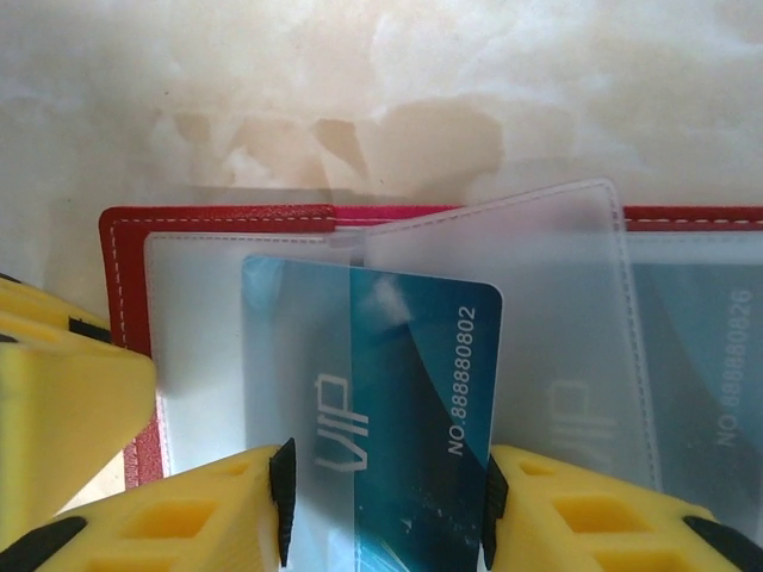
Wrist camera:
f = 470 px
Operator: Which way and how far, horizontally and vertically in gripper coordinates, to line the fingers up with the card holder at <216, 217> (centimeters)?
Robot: 4.0 to the left; 4.0 up
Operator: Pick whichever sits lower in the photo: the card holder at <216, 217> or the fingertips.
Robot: the fingertips
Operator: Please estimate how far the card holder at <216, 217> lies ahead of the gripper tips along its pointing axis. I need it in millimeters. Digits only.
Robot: 39
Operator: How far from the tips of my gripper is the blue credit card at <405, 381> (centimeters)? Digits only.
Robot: 2.0
